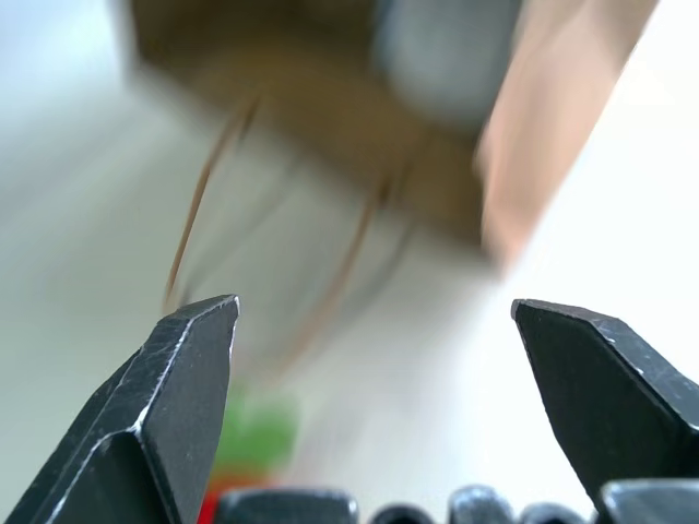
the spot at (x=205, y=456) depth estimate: 2.9 inches
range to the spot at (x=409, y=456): 5.7 inches
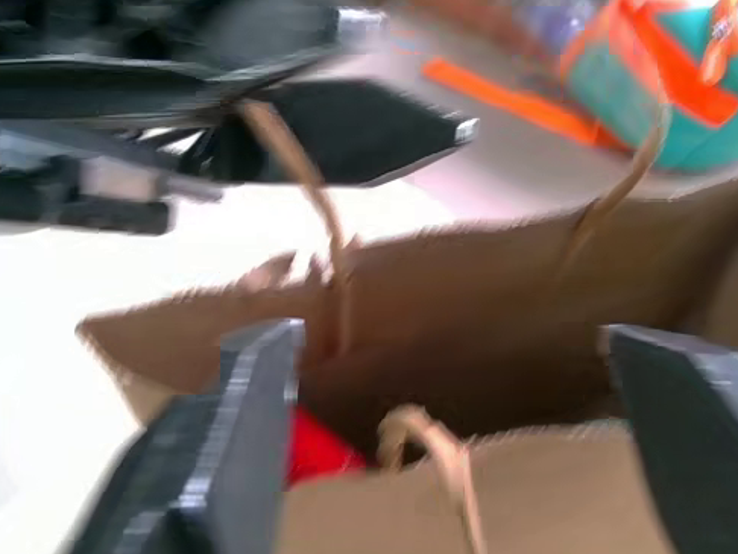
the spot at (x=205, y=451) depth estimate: 2.7 inches
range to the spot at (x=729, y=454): 2.7 inches
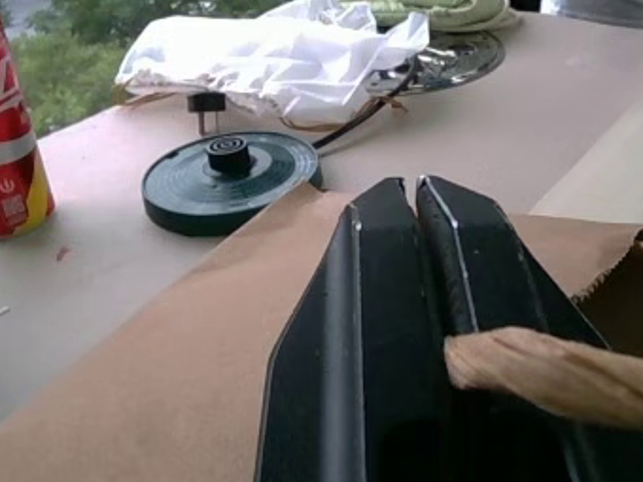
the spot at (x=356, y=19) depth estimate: 26.5 inches
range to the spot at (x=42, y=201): 19.4 inches
